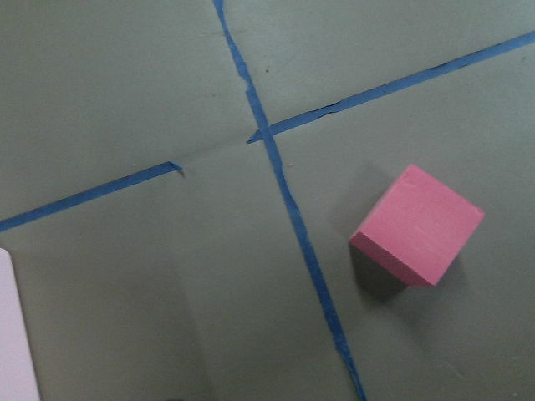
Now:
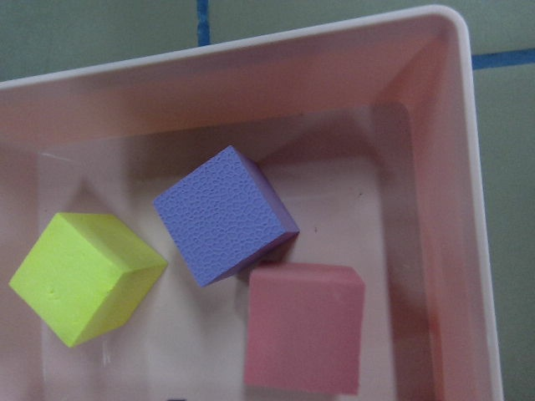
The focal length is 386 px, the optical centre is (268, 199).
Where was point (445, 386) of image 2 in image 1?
out of view
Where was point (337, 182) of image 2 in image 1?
out of view
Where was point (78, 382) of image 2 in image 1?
out of view
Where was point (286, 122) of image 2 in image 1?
out of view
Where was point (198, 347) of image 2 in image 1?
out of view
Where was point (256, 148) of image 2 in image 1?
out of view
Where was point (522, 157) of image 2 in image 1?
[93, 270]
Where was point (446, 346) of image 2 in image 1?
out of view
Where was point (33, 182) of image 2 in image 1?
out of view
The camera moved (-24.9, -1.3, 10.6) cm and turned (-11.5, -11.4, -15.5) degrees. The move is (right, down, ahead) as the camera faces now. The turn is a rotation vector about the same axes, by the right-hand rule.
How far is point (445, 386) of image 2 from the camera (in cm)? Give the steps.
In image 1: out of view, so can't triangulate
Estimated depth ≈ 23.0 cm
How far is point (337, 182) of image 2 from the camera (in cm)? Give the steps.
In image 1: out of view, so can't triangulate
Estimated depth ≈ 27.4 cm
